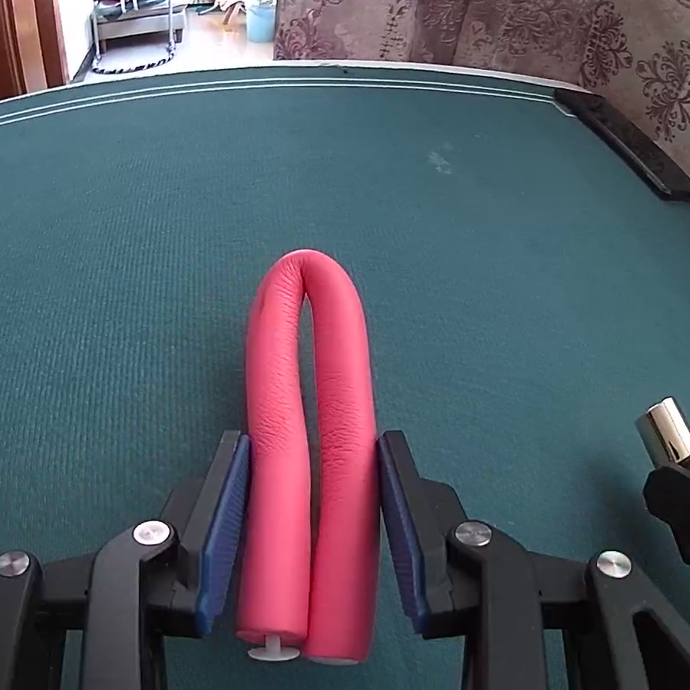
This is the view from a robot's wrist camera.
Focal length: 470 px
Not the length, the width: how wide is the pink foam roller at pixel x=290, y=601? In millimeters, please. 29 mm
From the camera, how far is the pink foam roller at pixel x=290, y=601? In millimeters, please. 83 mm
